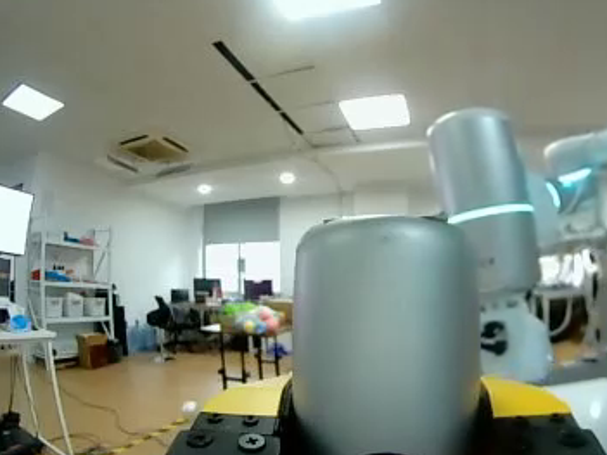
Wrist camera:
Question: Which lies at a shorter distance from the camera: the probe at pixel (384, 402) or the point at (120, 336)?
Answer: probe at pixel (384, 402)

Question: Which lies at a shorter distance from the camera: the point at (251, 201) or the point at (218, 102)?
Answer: point at (218, 102)

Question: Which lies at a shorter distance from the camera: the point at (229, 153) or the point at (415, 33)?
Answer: point at (415, 33)

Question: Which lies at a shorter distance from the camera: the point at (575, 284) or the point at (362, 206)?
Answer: point at (575, 284)

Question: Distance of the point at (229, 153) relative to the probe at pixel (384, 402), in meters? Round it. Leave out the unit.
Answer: 4.5

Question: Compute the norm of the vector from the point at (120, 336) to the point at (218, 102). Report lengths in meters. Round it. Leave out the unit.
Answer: 3.4

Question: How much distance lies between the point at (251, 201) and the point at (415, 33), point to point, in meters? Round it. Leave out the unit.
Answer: 4.1

